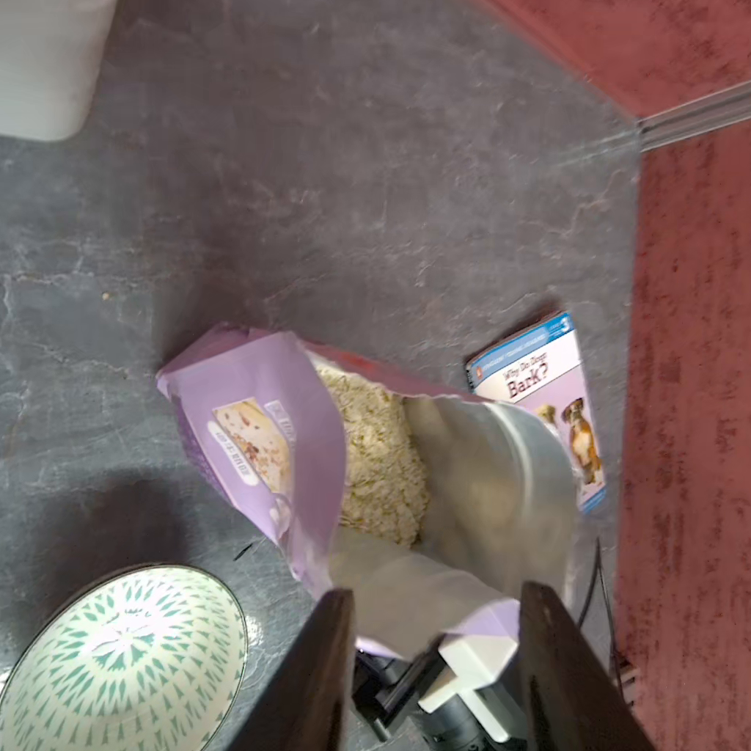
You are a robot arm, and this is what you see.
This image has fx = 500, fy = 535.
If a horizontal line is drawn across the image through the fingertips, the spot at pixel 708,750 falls below it.
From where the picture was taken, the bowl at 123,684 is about 297 millimetres away.
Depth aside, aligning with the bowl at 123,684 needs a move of 188 millimetres to the left and 223 millimetres down.
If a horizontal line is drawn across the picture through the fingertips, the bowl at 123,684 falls below it.
